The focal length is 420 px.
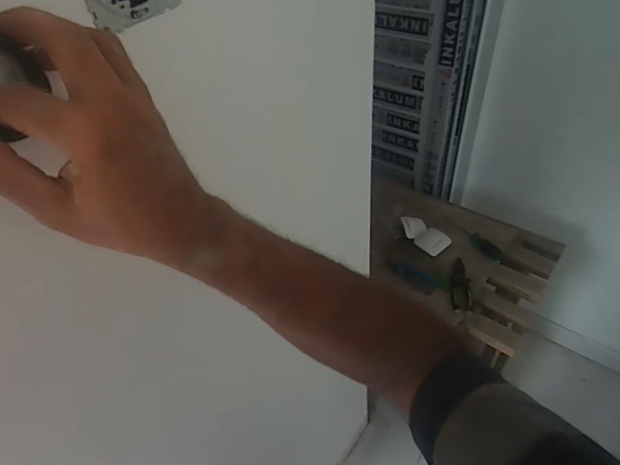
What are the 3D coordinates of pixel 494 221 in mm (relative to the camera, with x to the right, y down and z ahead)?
(518, -30, 1157)

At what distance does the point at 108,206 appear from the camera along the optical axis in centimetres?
21.7

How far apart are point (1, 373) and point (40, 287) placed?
0.493ft

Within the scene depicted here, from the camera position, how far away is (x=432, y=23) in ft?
3.59

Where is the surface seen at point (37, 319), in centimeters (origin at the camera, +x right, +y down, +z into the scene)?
(-48.8, 15.6, 75.2)

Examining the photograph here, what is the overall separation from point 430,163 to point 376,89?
0.956ft

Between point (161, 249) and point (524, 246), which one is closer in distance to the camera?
point (161, 249)

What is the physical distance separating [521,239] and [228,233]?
3.554 ft

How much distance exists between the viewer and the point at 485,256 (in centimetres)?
109.7

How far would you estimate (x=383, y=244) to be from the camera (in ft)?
3.72

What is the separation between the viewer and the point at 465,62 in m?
1.12

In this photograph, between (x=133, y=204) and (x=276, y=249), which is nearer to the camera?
(x=133, y=204)

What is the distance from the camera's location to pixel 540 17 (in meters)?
0.97

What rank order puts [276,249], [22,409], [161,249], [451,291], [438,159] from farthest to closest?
[438,159] > [451,291] > [22,409] > [276,249] > [161,249]

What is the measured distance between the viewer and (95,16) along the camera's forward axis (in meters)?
0.28

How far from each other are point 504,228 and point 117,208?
1136mm

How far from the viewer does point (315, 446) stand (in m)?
1.33

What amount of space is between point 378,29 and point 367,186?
0.71 meters

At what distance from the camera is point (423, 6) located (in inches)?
42.81

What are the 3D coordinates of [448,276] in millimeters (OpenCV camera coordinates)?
(355, 112, 1061)

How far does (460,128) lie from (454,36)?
283 millimetres

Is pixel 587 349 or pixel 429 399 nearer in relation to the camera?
pixel 429 399

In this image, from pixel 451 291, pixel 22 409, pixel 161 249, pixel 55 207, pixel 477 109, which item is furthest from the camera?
pixel 477 109
